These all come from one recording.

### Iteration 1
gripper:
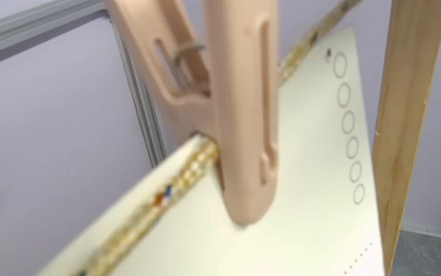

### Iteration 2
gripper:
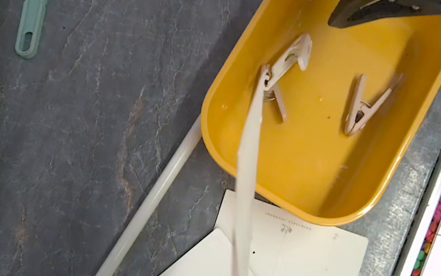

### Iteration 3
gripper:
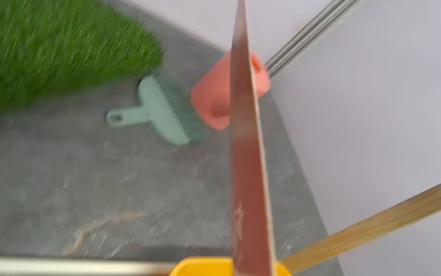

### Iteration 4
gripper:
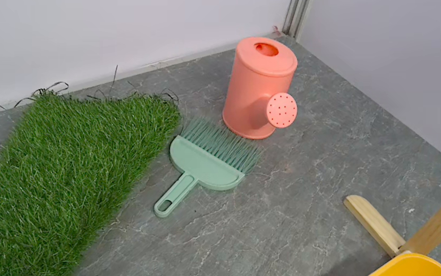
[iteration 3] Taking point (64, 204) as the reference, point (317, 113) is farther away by 52.7cm.
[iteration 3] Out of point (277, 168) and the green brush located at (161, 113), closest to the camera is the green brush located at (161, 113).
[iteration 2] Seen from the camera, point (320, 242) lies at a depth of 32.9cm.
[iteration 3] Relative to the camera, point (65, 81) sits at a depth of 45.3cm.
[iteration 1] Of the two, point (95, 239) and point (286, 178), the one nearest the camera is point (95, 239).
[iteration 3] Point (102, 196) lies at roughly 44.0cm from the camera.
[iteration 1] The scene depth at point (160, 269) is 6.1cm.
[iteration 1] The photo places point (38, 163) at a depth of 62.5cm.
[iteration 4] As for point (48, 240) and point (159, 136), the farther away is point (159, 136).
